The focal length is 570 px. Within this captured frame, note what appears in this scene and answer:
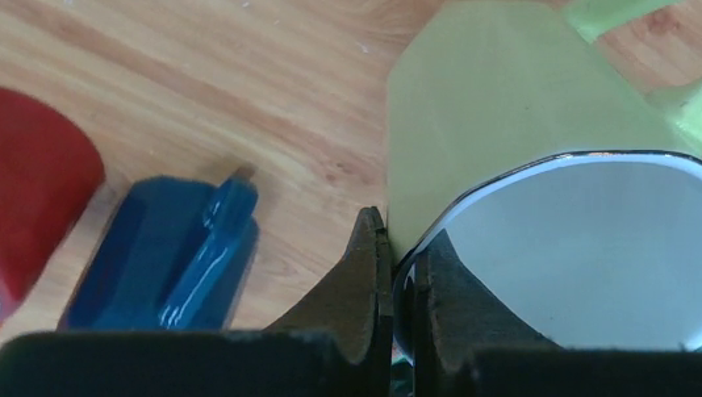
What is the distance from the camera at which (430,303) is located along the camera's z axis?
0.293ft

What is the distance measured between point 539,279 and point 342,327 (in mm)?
90

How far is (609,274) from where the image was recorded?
0.14 meters

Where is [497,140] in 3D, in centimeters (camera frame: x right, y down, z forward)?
(2.8, -1.1, 10.7)

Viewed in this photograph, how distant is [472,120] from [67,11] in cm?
21.1

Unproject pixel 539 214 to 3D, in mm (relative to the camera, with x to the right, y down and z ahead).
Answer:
(52, 5, 152)

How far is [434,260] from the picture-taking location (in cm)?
10.7

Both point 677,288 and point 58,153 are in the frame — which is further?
point 58,153

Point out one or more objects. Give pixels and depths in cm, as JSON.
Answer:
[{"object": "pale green mug", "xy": [502, 87], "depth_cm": 12.2}]

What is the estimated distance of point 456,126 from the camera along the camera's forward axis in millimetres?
120

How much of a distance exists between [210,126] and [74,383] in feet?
0.88

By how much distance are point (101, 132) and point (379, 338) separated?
0.27m

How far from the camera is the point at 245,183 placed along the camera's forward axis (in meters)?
0.29

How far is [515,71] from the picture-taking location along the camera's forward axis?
4.91 inches

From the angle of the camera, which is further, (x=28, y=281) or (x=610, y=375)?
(x=28, y=281)

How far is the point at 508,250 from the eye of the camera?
0.508ft

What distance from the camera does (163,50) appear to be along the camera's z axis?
26.3 cm

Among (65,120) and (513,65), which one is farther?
(65,120)
